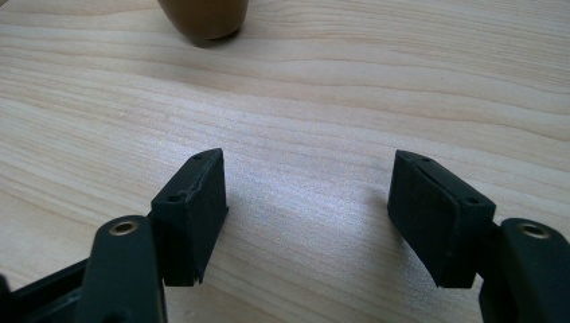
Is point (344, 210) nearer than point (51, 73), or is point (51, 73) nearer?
point (344, 210)

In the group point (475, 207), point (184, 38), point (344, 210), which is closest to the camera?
point (475, 207)

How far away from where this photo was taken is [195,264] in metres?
0.067

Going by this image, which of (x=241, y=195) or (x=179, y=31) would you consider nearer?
(x=241, y=195)

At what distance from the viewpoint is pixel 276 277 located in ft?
0.313

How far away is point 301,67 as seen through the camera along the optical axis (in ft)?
0.462

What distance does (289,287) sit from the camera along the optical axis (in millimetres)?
94

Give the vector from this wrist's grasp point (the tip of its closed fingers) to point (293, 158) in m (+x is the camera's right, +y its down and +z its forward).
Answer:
(-0.005, -0.010, 0.005)

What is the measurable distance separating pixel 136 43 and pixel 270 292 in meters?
0.136

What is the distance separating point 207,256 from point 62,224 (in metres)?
0.066

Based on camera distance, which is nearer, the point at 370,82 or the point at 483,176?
the point at 483,176

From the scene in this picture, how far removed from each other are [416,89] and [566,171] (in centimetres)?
6.6

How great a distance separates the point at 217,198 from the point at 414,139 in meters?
0.085

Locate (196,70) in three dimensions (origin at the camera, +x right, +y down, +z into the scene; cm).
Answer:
(-4.2, -4.4, 13.9)

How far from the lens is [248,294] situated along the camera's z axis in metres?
0.093

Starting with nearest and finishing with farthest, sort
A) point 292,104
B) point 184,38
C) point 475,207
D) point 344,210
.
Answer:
point 475,207, point 344,210, point 292,104, point 184,38

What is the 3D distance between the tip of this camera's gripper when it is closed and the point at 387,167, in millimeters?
33

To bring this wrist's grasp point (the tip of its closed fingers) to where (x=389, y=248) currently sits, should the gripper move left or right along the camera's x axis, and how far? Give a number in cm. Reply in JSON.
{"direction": "right", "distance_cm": 2.7}

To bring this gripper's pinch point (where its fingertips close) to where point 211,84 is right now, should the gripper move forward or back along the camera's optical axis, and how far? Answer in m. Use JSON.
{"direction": "forward", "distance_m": 0.023}

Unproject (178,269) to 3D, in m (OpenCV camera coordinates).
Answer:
(-0.024, 0.025, 0.067)

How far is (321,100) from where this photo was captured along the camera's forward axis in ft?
0.431

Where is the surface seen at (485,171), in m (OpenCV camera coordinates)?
(0.080, 0.004, 0.115)

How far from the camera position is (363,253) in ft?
0.326

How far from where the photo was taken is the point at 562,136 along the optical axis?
124 mm

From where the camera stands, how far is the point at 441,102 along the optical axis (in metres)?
0.132

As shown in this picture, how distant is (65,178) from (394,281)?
0.126m

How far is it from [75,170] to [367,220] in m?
0.114
